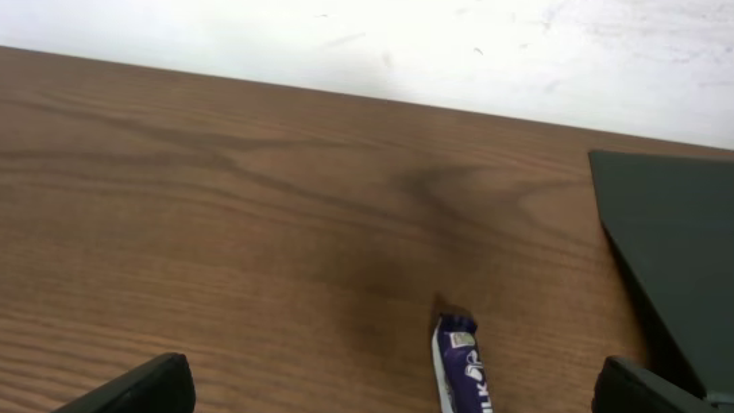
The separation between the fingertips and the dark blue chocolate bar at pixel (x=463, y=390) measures 0.216 meters.
